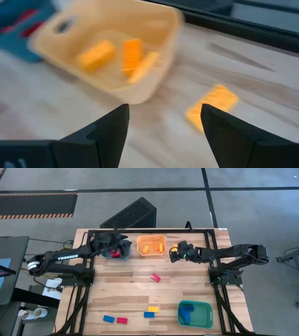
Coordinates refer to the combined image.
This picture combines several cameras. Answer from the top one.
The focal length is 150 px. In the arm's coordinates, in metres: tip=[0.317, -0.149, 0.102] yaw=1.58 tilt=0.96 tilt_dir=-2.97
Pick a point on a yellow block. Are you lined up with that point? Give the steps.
Yellow block: at (220, 97)
Spot straight below the gripper: (177, 142)
Offset right in the picture ≈ 0.063 m
Offset up in the picture ≈ 0.050 m
Picture right, in the arm's axes = (cos(yaw), sin(yaw)) = (cos(1.58), sin(1.58)) = (-0.009, 1.000)
Picture up, in the arm's axes = (-sin(yaw), cos(yaw)) = (-1.000, -0.009)
Move = offset right × picture right + offset up × picture up = 0.063 × (-0.009, 1.000) + 0.050 × (-1.000, -0.009) = (-0.051, 0.063) m
Goal = tip + move = (0.317, -0.149) + (-0.051, 0.063) = (0.266, -0.086) m
Distance to move = √((-0.051)² + 0.063²) = 0.081 m
Lined up (within 0.02 m)? 0.081 ≥ 0.02, so no
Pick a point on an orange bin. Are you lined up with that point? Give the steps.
Orange bin: at (112, 51)
Spot straight below the gripper: (177, 142)
Offset right in the picture ≈ -0.105 m
Offset up in the picture ≈ 0.162 m
Picture right, in the arm's axes = (cos(yaw), sin(yaw)) = (cos(1.58), sin(1.58)) = (-0.009, 1.000)
Picture up, in the arm's axes = (-sin(yaw), cos(yaw)) = (-1.000, -0.009)
Move = offset right × picture right + offset up × picture up = -0.105 × (-0.009, 1.000) + 0.162 × (-1.000, -0.009) = (-0.161, -0.106) m
Goal = tip + move = (0.317, -0.149) + (-0.161, -0.106) = (0.156, -0.255) m
Distance to move = √((-0.161)² + (-0.106)²) = 0.193 m
Lined up (within 0.02 m)? 0.193 ≥ 0.02, so no
